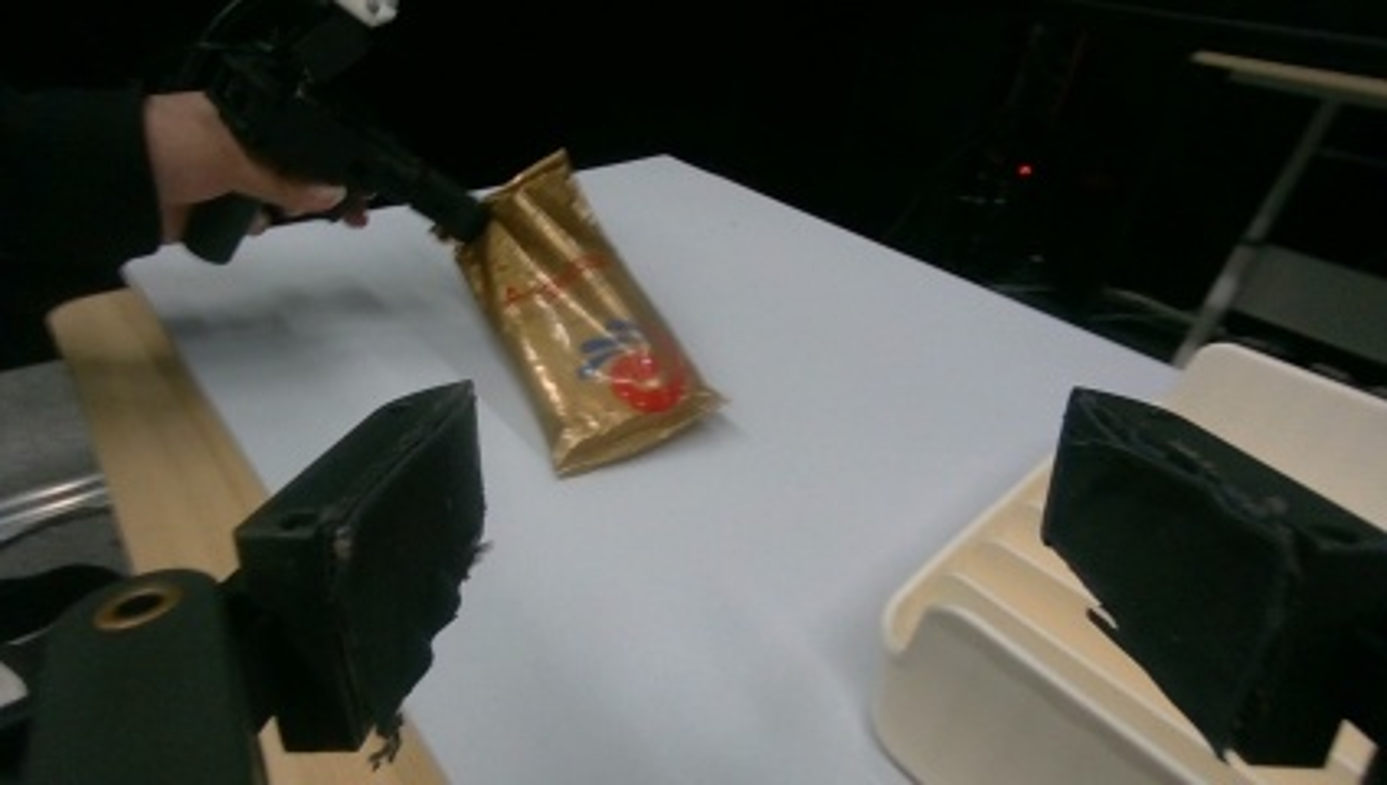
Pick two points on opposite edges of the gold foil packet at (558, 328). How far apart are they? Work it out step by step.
Physical span ≈ 7.8 cm
Edges: (512, 358), (634, 281)
Span in pixels = √((634 − 512)² + (358 − 281)²) = 144 px
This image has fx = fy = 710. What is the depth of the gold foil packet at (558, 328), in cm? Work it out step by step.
Depth = focal length × physical span / span in pixels = 710 × 7.8 / 144 = 38.5 cm
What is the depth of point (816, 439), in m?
0.383
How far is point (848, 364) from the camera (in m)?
0.449
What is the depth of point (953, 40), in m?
1.442
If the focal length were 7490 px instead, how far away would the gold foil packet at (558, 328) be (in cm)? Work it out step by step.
Depth = focal length × physical span / span in pixels = 7490 × 7.8 / 144 = 405.7 cm
